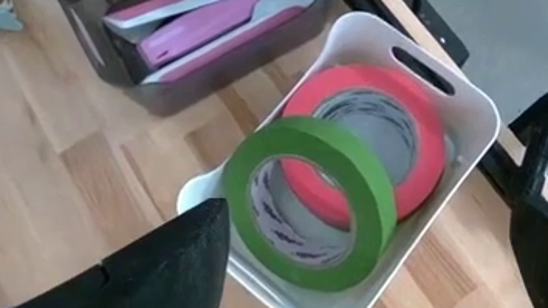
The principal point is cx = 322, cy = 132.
Relative to the camera, what is the 3D location of the tape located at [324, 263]? Give three values in centimeters along the axes x right, y down, z forward.
=> -0.5, 9.1, 34.5
Give the position of the pink stapler in the camera frame (x right, y down, z forward), in centimeters.
=> -7.7, -10.4, 41.5
